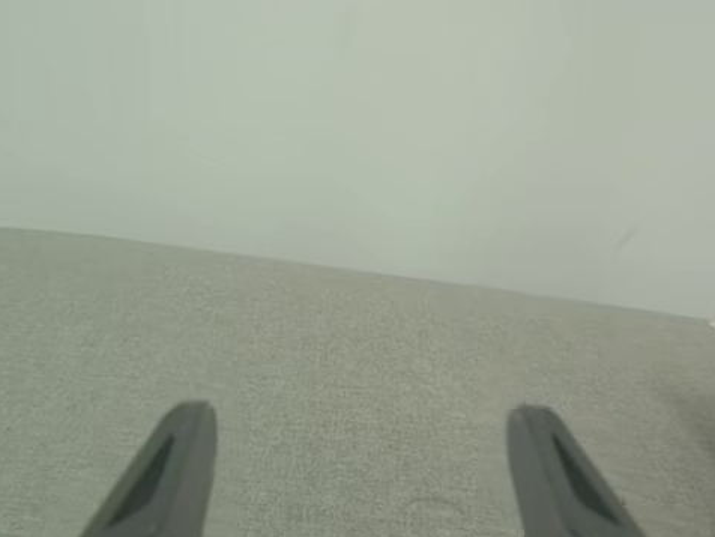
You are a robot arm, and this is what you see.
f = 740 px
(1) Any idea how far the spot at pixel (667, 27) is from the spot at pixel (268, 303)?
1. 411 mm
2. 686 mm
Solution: 1
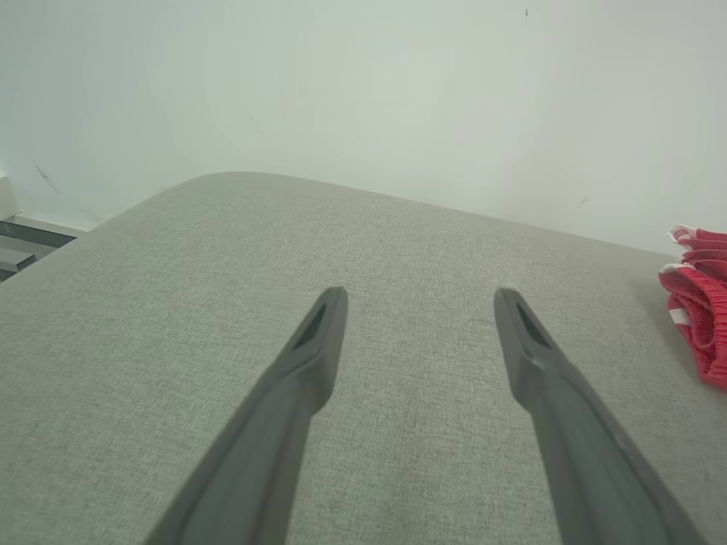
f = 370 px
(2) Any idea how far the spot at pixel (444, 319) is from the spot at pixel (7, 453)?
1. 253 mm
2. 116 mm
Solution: 1
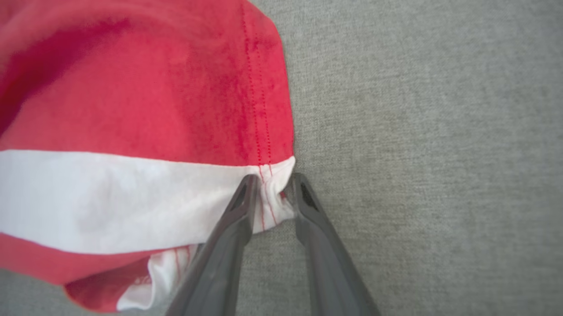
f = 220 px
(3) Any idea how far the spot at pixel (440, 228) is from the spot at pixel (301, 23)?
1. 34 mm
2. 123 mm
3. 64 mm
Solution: 2
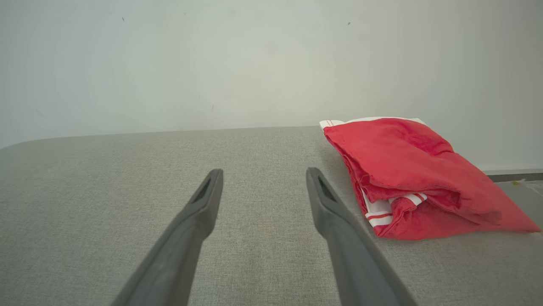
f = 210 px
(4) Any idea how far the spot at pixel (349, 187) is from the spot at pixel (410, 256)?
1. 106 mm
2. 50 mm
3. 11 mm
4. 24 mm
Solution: 1
